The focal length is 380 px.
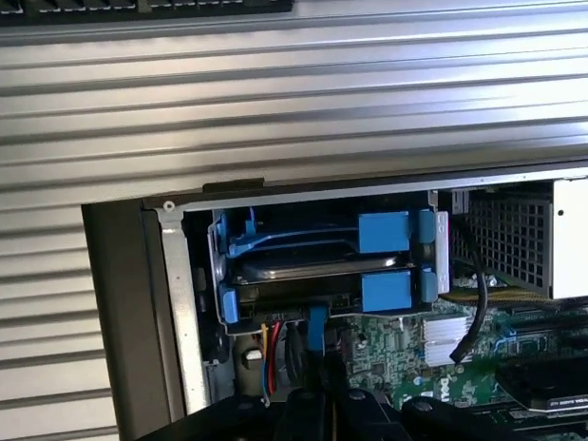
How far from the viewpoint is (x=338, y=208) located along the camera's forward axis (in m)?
0.23

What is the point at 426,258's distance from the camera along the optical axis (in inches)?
8.02

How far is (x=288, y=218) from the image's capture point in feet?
0.76

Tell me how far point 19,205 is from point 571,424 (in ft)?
1.85

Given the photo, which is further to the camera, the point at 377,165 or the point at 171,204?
the point at 377,165

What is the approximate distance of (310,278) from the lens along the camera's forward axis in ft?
0.66

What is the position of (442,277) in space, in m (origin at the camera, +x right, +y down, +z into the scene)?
(0.079, 0.030, 0.199)

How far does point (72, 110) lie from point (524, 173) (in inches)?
13.66

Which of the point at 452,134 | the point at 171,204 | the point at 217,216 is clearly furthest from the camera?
the point at 452,134

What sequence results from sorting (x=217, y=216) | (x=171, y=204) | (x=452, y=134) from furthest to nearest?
(x=452, y=134) → (x=217, y=216) → (x=171, y=204)

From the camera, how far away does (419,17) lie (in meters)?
0.34

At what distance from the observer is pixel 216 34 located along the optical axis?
327 millimetres

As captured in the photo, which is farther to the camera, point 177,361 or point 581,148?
point 581,148

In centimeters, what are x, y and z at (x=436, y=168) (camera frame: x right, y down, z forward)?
(13.6, -4.9, 35.6)

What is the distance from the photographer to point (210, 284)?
0.20 metres

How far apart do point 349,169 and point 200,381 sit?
0.23 metres

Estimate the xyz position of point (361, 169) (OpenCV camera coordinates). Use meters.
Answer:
(0.063, -0.048, 0.352)

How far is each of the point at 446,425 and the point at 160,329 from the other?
135mm

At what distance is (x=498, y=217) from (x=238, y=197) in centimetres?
16.6

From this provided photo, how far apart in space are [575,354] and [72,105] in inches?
20.73

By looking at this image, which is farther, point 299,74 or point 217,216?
point 299,74

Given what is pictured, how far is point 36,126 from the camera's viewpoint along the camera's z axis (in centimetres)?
32.4

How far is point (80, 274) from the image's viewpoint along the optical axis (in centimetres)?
34.3
